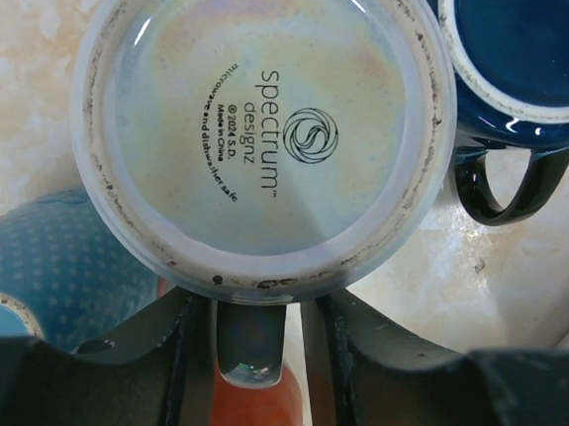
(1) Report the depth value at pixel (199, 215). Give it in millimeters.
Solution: Estimated at 96 mm.
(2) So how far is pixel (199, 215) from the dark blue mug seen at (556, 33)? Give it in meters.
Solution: I get 0.111 m.
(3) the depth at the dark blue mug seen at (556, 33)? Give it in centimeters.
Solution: 12.2 cm from the camera.
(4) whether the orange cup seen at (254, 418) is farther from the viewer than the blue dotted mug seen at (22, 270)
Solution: yep
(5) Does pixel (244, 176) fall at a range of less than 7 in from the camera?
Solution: yep
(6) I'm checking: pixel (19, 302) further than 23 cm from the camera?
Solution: nope
